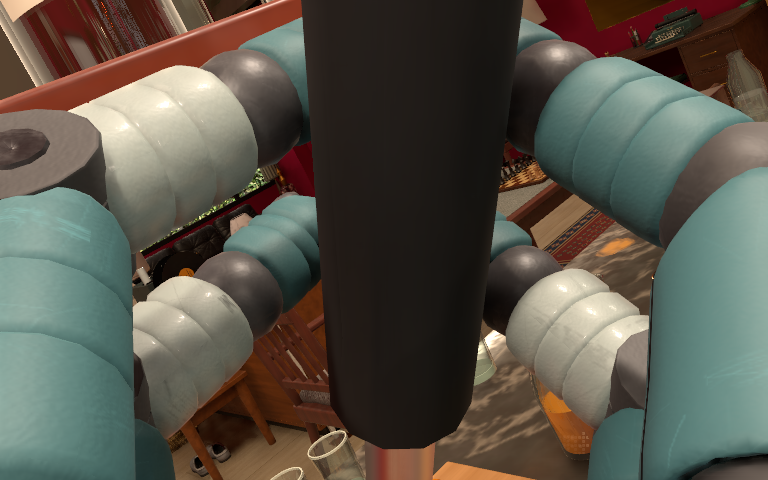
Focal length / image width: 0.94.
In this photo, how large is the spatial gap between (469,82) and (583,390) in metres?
0.050

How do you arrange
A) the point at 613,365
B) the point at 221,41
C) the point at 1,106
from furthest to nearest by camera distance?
the point at 221,41 → the point at 1,106 → the point at 613,365

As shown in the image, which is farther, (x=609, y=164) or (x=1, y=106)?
(x=1, y=106)

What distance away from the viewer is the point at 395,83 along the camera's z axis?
0.078m

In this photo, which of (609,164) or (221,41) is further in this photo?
(221,41)

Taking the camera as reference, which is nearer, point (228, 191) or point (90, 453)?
point (90, 453)

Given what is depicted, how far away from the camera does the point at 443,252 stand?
9.5cm

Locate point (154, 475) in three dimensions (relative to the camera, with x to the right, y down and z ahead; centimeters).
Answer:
(-2.9, 3.0, 9.2)

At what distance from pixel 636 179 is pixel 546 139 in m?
0.014

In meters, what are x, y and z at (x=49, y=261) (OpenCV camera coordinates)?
(-0.029, 0.002, 0.062)

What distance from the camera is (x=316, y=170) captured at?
0.096m

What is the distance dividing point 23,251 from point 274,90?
0.040m

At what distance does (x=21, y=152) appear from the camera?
0.243 ft

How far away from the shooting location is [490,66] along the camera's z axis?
0.081 m

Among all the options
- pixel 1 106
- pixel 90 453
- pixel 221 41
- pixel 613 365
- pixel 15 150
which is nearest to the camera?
pixel 90 453

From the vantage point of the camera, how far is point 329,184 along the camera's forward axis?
0.093 meters

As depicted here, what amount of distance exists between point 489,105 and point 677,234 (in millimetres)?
26

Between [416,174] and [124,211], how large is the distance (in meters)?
0.033

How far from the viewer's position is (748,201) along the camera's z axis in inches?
2.65

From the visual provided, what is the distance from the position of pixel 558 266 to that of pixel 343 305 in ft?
0.127

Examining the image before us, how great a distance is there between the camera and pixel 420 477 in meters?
0.141

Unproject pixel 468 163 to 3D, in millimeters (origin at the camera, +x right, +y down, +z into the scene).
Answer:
(10, -9, 88)

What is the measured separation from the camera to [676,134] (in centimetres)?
7.9
